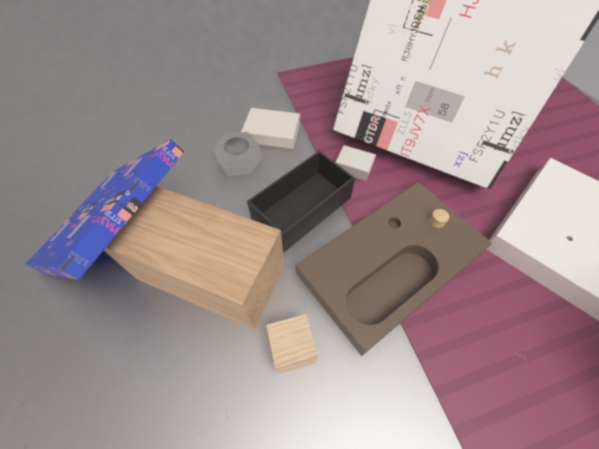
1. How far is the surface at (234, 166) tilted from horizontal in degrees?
90 degrees
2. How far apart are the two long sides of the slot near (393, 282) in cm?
3.2 centimeters
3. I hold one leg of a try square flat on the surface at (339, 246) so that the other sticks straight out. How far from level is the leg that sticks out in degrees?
90 degrees
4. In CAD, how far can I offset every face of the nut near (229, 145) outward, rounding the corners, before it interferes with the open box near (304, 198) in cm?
4.5 centimeters
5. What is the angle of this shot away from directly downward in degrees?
32 degrees
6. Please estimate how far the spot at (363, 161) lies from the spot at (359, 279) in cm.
12.2 centimeters
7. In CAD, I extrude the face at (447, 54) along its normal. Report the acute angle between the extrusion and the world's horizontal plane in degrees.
26 degrees
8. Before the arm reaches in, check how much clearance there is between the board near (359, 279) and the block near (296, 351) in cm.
1.8 centimeters
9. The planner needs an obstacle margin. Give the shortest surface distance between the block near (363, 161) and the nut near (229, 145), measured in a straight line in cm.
7.6 centimeters
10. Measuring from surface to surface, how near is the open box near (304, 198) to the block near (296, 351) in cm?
6.2 centimeters
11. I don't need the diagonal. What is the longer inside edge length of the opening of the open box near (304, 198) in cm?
8.0 centimeters
